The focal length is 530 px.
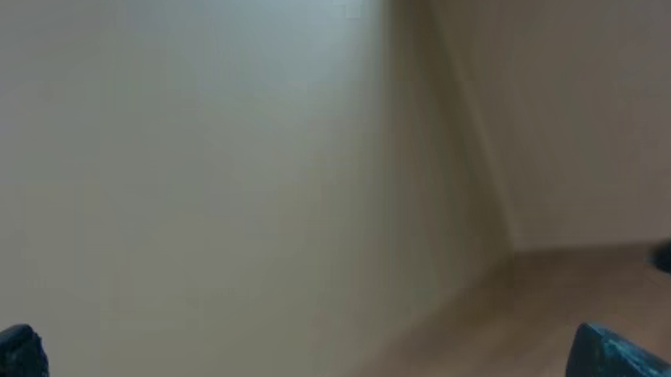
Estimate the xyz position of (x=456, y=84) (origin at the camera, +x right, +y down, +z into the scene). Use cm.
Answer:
(24.8, -21.4, 108.6)

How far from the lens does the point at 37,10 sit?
604mm

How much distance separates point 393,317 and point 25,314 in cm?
55.4

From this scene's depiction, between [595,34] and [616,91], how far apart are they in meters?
0.100

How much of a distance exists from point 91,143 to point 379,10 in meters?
0.588

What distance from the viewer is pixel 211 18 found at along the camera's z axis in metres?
0.752

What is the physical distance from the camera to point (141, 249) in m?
0.646

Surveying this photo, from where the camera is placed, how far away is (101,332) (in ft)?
1.983

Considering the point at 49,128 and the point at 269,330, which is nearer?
the point at 49,128

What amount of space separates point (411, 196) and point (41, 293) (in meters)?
0.616

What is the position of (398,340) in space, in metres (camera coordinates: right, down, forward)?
(0.103, 0.251, 0.886)

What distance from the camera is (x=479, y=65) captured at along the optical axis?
40.97 inches

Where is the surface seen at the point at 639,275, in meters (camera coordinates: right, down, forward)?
(0.462, 0.132, 0.825)

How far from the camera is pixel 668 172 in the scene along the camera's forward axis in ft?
2.842

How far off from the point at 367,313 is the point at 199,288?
11.67 inches

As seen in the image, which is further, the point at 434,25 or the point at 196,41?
the point at 434,25

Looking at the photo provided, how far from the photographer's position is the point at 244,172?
0.753 metres

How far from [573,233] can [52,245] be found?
34.80 inches

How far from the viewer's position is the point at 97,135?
63.0 cm

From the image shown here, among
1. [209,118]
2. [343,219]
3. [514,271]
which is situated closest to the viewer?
[209,118]

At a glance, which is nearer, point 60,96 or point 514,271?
point 60,96

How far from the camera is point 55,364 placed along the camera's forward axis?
570 mm

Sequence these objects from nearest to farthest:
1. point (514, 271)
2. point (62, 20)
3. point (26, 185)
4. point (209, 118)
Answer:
point (26, 185)
point (62, 20)
point (209, 118)
point (514, 271)
